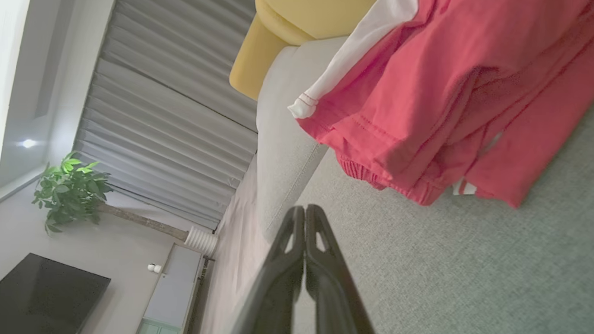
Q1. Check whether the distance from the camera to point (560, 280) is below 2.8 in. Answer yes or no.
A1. No

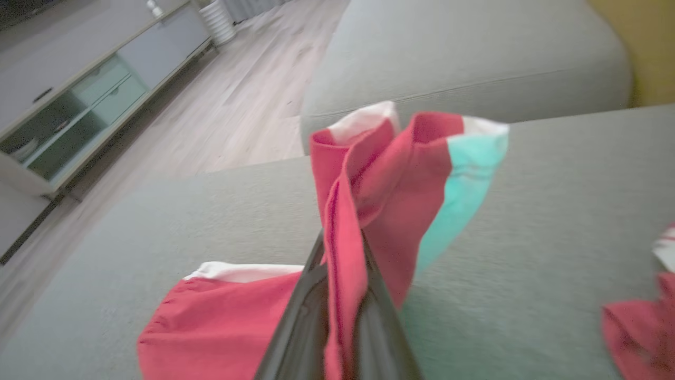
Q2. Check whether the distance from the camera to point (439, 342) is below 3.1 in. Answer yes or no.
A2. No

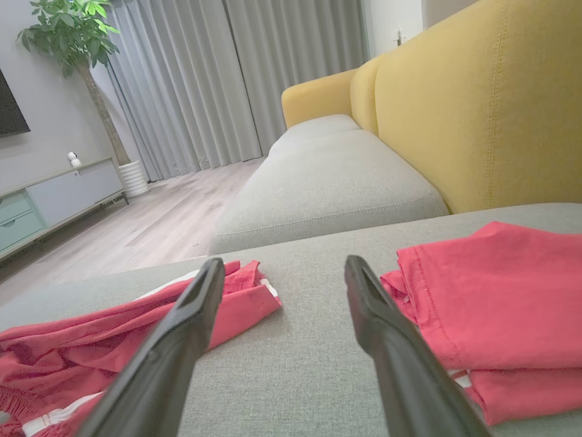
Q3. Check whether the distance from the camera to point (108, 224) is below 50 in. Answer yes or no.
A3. No

